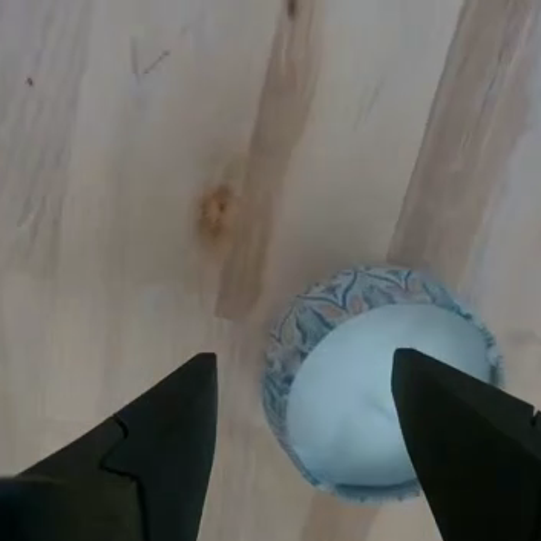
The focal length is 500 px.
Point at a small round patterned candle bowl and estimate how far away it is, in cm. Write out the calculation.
Location: (379, 308)
Opposite edges: (300, 469), (440, 285)
Apparent size = sqrt((440 - 300)**2 + (469 - 285)**2) = 231 px
Physical size ~ 6.3 cm
Depth = focal length * physical size / apparent size = 500 * 6.3 / 231 = 13.6 cm
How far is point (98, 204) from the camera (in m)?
0.140
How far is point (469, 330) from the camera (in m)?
0.131
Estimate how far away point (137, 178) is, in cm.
13.9
